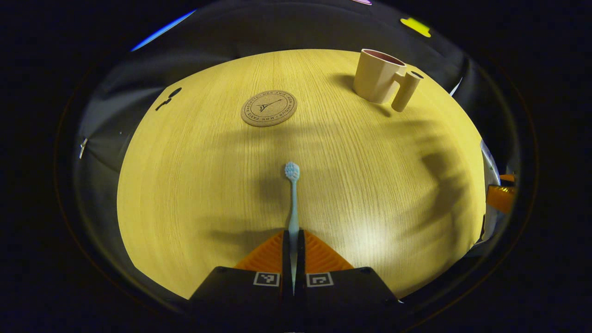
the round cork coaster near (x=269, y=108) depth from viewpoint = 8.2 in
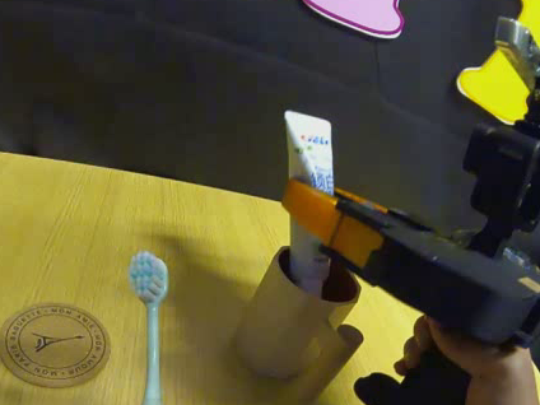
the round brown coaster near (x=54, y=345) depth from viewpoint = 9.9 in
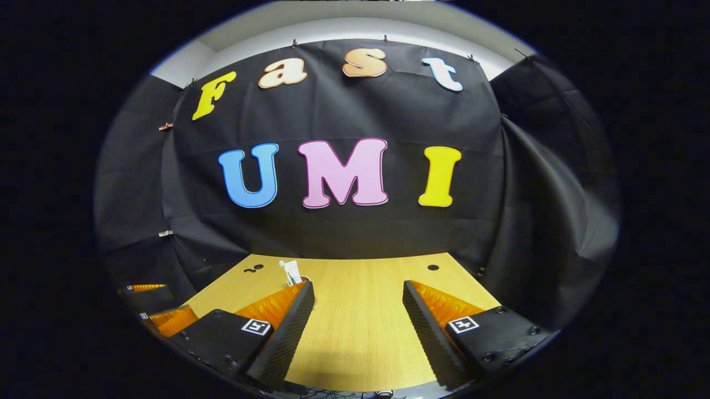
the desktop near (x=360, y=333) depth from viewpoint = 14.4 in
